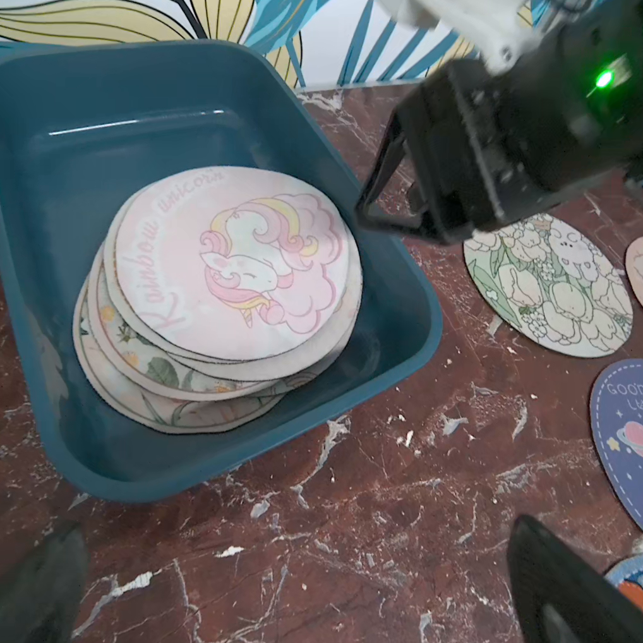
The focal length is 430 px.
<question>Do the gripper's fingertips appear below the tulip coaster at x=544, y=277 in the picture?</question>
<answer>yes</answer>
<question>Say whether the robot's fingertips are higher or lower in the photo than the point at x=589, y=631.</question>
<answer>higher</answer>
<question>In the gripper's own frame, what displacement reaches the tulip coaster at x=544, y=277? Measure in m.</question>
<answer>0.254 m right, 0.095 m down, 0.331 m forward</answer>
